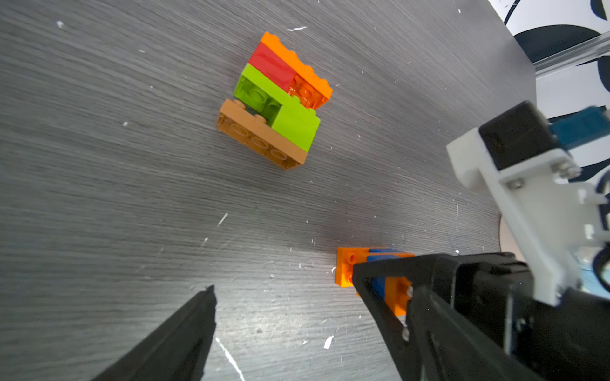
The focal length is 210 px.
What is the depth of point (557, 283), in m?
0.090
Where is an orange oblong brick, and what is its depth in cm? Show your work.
Pixel: (244, 126)
Edge pixels: (220, 109), (303, 162)
Size in the image = sqrt((303 - 220)^2 + (162 - 109)^2) = 98 px
True size ≈ 6.3 cm
Distance = focal length * true size / size in the image = 210 * 6.3 / 98 = 13.5 cm
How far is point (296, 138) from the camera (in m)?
0.156
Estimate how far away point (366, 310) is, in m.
0.214
